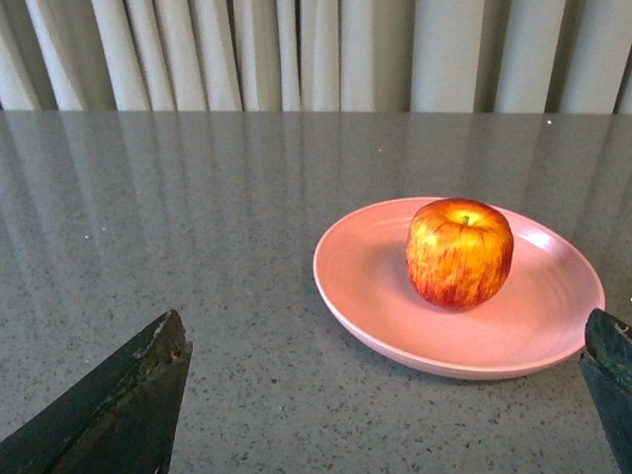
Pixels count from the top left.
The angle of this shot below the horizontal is 32 deg.
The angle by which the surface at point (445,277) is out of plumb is 2 deg.
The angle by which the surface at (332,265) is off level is 43 deg.
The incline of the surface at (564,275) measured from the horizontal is 38 deg.
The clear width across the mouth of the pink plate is 7 in.
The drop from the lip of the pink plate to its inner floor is 1 in.
